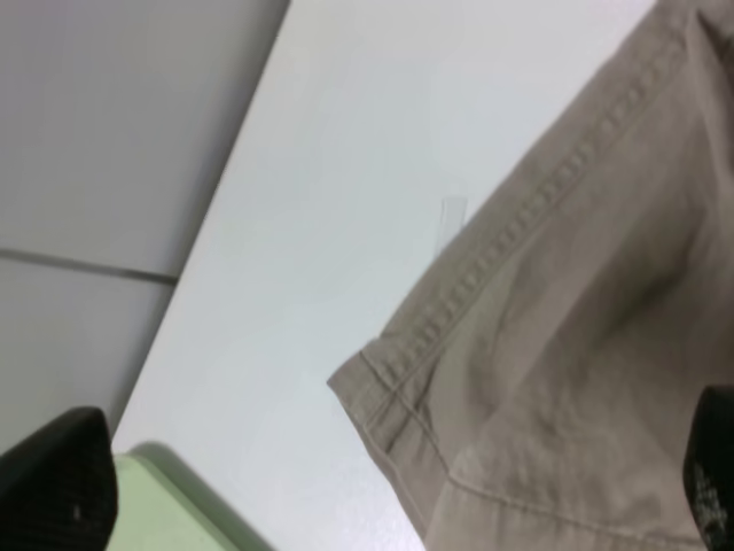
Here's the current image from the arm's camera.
Query: Work out how far the spot at pixel (646,245) is from the camera's viewpoint.
Result: Roughly 23.7 centimetres.
Query: Not the pixel distance, the real one: how far is the spot at pixel (177,488) from the spot at pixel (87,258)?
Result: It comes to 12.3 centimetres.
Query: closer to camera: the spot at pixel (177,488) or the spot at pixel (435,40)?
Result: Looks like the spot at pixel (435,40).
Query: If I'm looking through this camera, how far away is the spot at pixel (87,258)?
Result: The camera is 33.1 centimetres from the spot at pixel (87,258).
Query: What's the depth to the spot at pixel (213,338)?
Result: It's roughly 35.2 centimetres from the lens.
Query: What's the distance from my viewpoint to the spot at pixel (364,127)?
Result: Estimated at 30.8 centimetres.
Query: depth from camera for the spot at pixel (611,74)
Result: Approximately 24.7 centimetres.
